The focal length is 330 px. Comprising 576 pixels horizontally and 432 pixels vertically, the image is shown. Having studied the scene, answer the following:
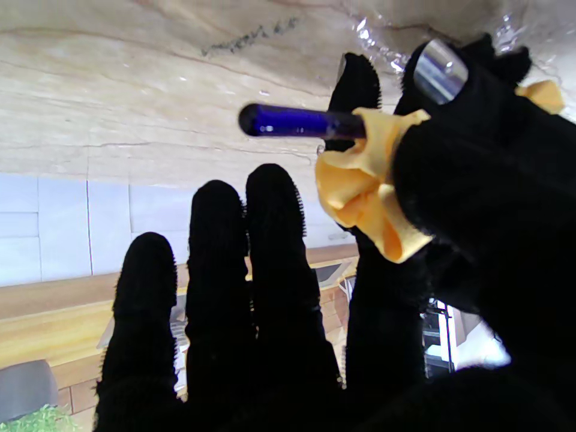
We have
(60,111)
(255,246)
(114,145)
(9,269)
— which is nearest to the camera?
(255,246)

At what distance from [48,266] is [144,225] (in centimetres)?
11.9

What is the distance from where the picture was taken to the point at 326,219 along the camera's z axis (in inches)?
30.24

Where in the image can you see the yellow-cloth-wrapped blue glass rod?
(296, 120)

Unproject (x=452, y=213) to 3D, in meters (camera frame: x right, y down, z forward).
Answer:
(0.036, 0.000, 0.072)

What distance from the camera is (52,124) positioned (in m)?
0.210

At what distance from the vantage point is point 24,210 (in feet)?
1.145

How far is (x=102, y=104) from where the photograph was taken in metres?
0.184

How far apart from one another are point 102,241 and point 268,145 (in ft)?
0.865

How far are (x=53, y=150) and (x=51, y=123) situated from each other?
0.065m

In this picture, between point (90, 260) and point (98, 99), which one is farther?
point (90, 260)

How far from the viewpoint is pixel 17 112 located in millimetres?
189

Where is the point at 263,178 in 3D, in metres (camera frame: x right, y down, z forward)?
(-0.008, -0.013, 0.112)

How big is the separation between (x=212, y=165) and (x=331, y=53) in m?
0.221

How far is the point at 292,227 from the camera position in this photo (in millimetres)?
109

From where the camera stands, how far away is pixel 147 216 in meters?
0.452

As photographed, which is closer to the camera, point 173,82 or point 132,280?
point 132,280

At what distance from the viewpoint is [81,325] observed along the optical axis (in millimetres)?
372
